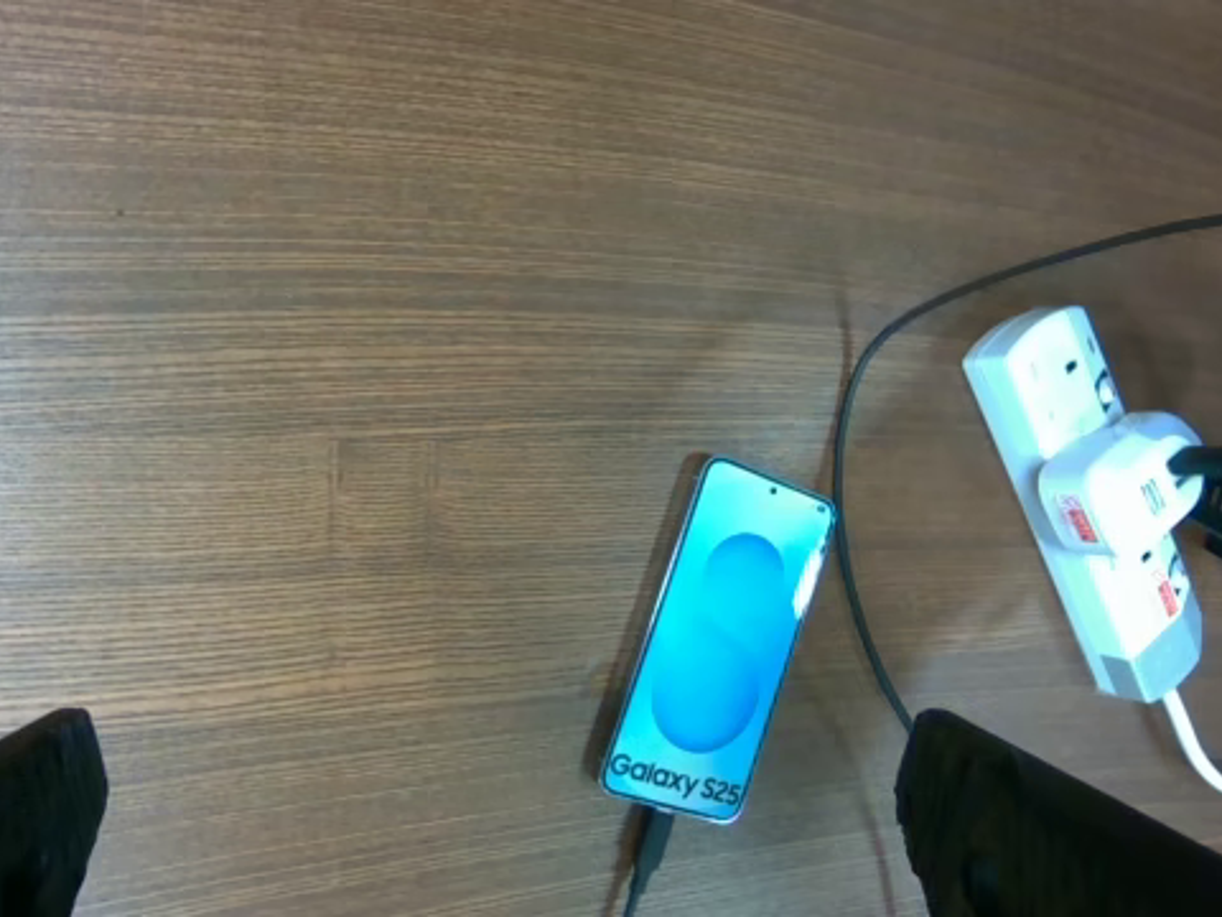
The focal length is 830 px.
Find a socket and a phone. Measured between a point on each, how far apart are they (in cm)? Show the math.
Socket: pixel (1037, 368), depth: about 37.5 cm
Phone: pixel (754, 533), depth: about 35.1 cm
Difference in the image plane: about 15.6 cm
Depth difference = 37.5 - 35.1 = 2.4 cm
Straight-line distance = sqrt(difference in the image plane^2 + depth difference^2) = sqrt(15.6^2 + 2.4^2) = 15.8 cm
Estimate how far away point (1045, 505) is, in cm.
38.2
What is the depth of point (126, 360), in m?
0.28
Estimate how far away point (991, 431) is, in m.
0.40
